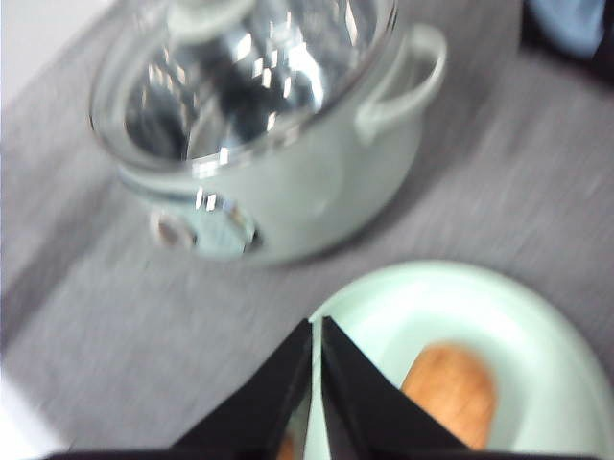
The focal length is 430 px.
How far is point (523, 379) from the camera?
0.878 ft

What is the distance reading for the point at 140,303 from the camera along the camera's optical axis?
1.315 feet

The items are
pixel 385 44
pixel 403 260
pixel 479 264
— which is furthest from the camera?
pixel 403 260

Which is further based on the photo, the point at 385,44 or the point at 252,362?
the point at 252,362

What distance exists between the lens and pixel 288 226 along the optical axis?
30.4 centimetres

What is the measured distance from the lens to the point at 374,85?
0.267m

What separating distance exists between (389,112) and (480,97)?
182mm

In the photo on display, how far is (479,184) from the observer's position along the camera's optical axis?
351 mm

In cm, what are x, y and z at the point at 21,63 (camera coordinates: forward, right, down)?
(70.9, -48.0, -27.0)

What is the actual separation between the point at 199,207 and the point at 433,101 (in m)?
0.252

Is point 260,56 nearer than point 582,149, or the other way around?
point 582,149

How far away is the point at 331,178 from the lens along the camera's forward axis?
28.8 centimetres

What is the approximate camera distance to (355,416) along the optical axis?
75mm

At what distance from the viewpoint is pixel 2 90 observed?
702mm

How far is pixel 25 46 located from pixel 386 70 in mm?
703

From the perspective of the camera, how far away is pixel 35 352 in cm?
41.1

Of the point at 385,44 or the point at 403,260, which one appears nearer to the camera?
the point at 385,44

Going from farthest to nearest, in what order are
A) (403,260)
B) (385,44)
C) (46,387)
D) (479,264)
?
(46,387)
(403,260)
(479,264)
(385,44)

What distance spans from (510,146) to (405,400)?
0.330 meters

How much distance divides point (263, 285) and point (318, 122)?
165mm

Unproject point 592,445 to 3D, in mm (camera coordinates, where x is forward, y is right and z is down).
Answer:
(236, 151, 118)

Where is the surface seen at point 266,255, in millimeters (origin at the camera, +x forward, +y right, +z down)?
(332, -38, 20)

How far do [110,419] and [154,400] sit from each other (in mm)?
40
